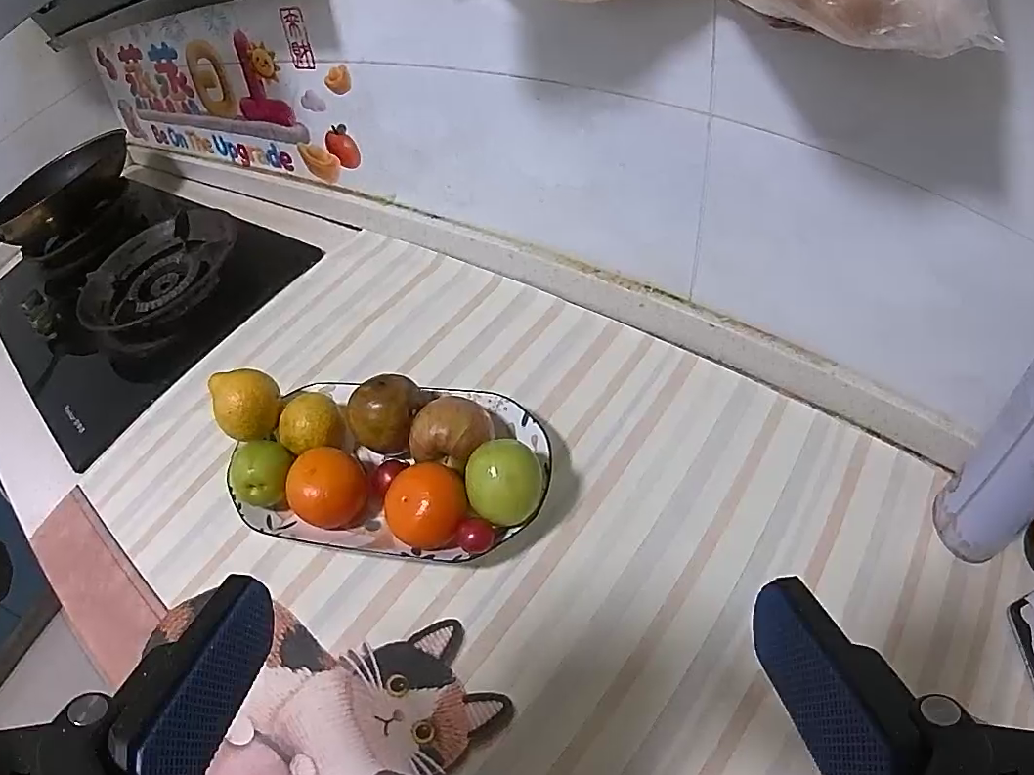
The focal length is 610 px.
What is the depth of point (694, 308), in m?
0.533
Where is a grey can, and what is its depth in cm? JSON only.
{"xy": [1022, 441], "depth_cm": 30.0}
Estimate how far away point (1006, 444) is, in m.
0.319
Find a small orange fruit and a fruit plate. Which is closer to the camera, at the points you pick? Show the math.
Small orange fruit: at (327, 486), depth ≈ 43.8 cm
Fruit plate: at (512, 419), depth ≈ 50.0 cm
Depths: 43.8 < 50.0
Closer: small orange fruit
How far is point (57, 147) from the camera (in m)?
0.932
